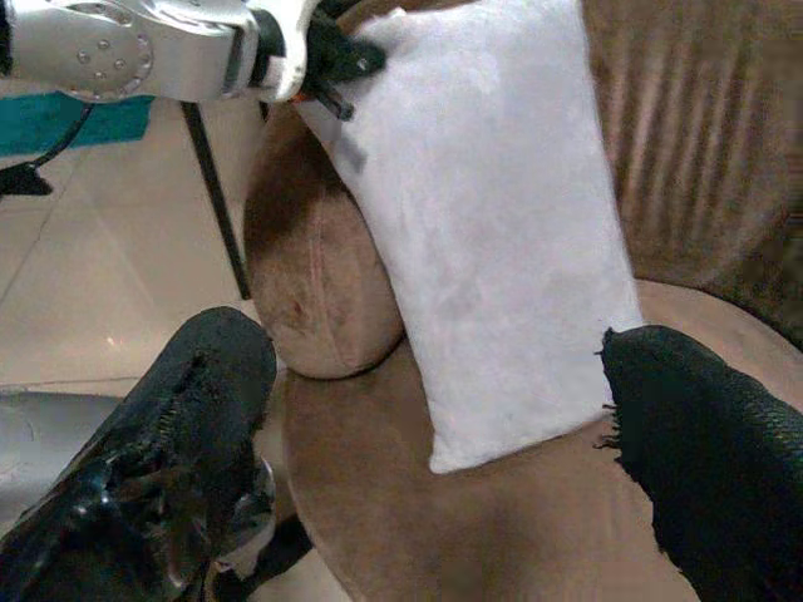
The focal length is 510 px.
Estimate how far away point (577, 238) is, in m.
0.488
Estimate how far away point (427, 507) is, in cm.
50.8
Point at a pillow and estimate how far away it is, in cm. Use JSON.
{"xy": [469, 157], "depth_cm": 45.0}
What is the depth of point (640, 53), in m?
0.571
